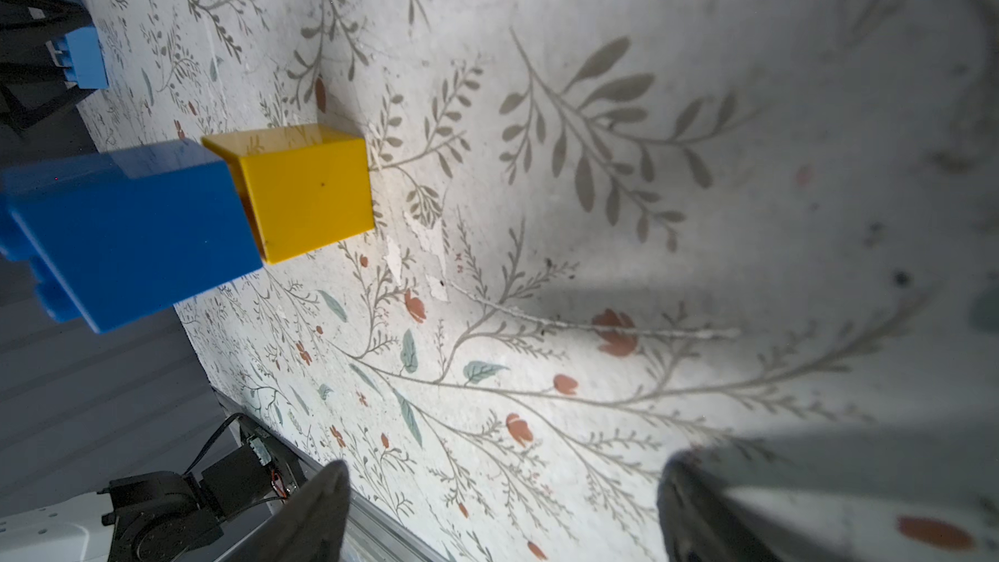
Which way does the yellow brick near x=300, y=168 travel if it's shoved outward, away from the photo's middle, right or left?
left

If a push sent the yellow brick near x=300, y=168 sliding away from the blue toy block near x=127, y=226, which direction would it head from the camera's viewpoint, left or right?
right

Assuming grippers parked at each side edge of the image and the closer one picks things up, will the right gripper pick up the blue toy block near x=127, y=226?
no

